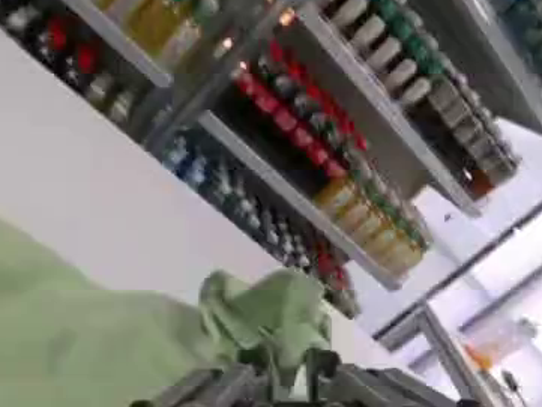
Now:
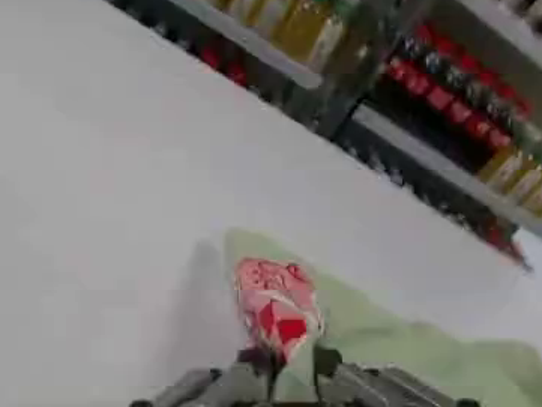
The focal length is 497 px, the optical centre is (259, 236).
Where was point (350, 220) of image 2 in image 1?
[98, 201]
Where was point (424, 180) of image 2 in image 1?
[265, 197]
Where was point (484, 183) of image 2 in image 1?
[318, 209]
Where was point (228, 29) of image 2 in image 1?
[80, 6]
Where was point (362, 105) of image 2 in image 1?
[211, 114]
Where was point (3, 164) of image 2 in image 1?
out of view
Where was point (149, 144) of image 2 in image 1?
out of view
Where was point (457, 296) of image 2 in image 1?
hidden
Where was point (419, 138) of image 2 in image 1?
[262, 156]
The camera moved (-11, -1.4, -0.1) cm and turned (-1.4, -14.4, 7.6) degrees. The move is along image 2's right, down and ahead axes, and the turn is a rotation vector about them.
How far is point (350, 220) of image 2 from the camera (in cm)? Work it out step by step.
Same point in image 1: (98, 201)
Lens distortion: small
With the camera's turn undone = (98, 201) rotated by (1.4, 14.4, -7.6) degrees = (224, 203)
Shift in x = 224 - 350 = -126 px
Pixels from centre = 224 - 259 = -35 px
Depth = (focal length * move right - pixels from centre * move ahead) / shift = (497 * (-11) - (-35) * (-0.1)) / (-126) = (-5467 - 3.5) / (-126) = -5470.5 / (-126) = 43.4 cm
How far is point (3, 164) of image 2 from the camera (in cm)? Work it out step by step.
Same point in image 1: out of view, so can't triangulate
Estimated depth: about 23.1 cm
